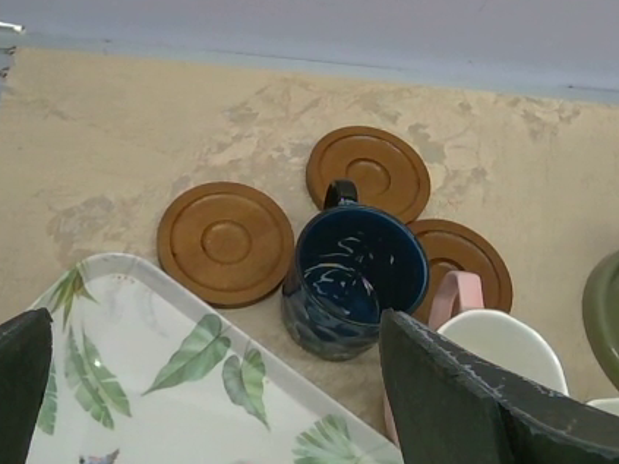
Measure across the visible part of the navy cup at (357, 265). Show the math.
Real size ~ 11.1 cm
Endpoints: (297, 341), (395, 219)
Size in the image = sqrt((395 - 297)**2 + (341 - 219)**2) = 156 px
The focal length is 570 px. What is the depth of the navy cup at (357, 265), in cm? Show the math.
Distance from the camera = focal length * real size / size in the image = 570 * 11.1 / 156 = 40.6 cm
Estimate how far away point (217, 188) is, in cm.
47.6
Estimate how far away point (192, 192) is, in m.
0.472
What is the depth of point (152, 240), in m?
0.458
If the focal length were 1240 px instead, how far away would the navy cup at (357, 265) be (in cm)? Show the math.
Distance from the camera = focal length * real size / size in the image = 1240 * 11.1 / 156 = 88.2 cm
